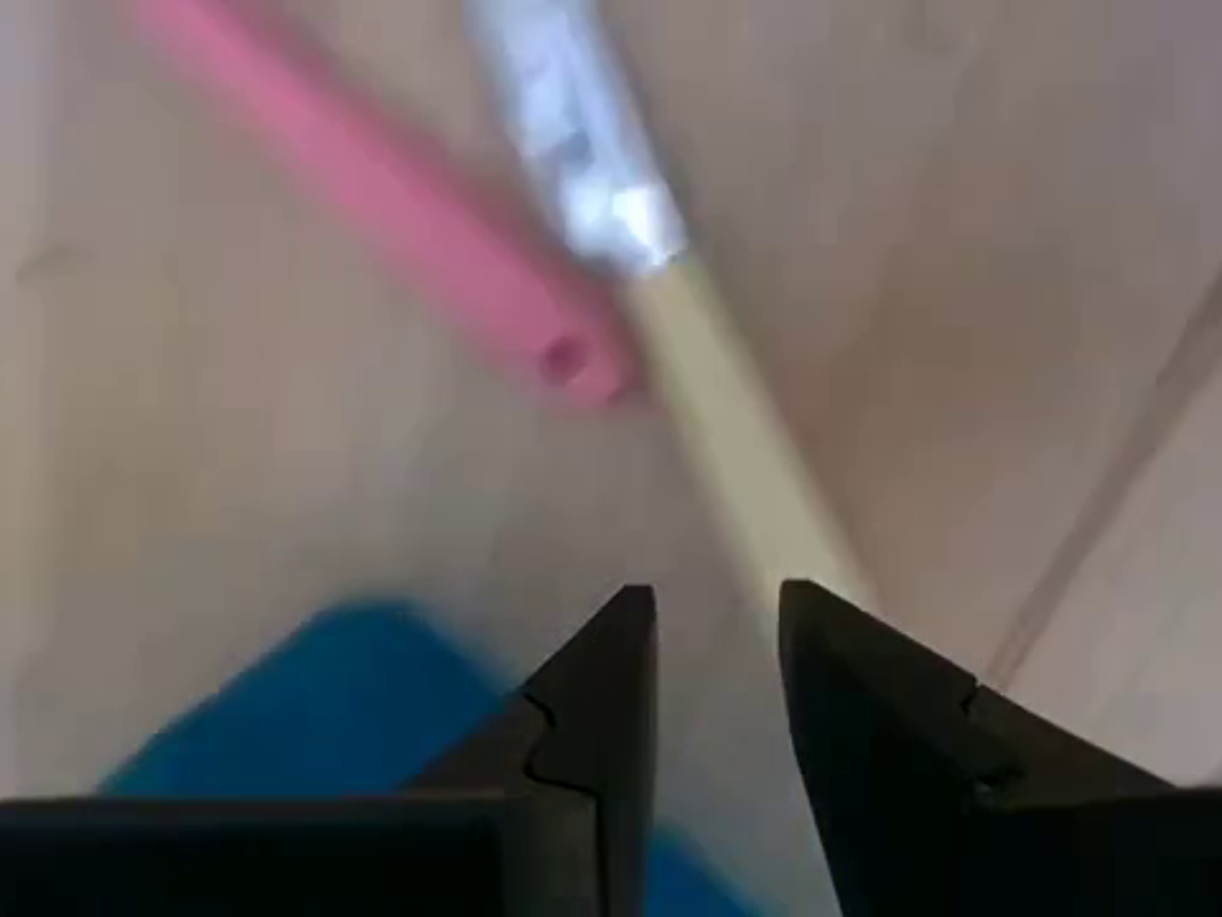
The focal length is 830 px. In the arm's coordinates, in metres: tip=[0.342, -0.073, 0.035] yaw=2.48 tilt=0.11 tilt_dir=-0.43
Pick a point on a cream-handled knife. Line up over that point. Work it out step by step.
Cream-handled knife: pixel (742, 454)
Where the gripper would land: (715, 490)
Gap right in the image ≈ 0.004 m
Gap up in the image ≈ 0.007 m
Image right, in the arm's axes = (cos(yaw), sin(yaw)) = (cos(2.48), sin(2.48)) = (-0.789, 0.614)
Image up, in the arm's axes = (-sin(yaw), cos(yaw)) = (-0.614, -0.789)
Move = gap right × image right + gap up × image up = 0.004 × (-0.789, 0.614) + 0.007 × (-0.614, -0.789) = (-0.007, -0.003) m
New position = tip + move = (0.342, -0.073) + (-0.007, -0.003) = (0.335, -0.076) m
Length of the move = √((-0.007)² + (-0.003)²) = 0.008 m
Lined up already (within 0.02 m)? 0.008 < 0.02, so yes
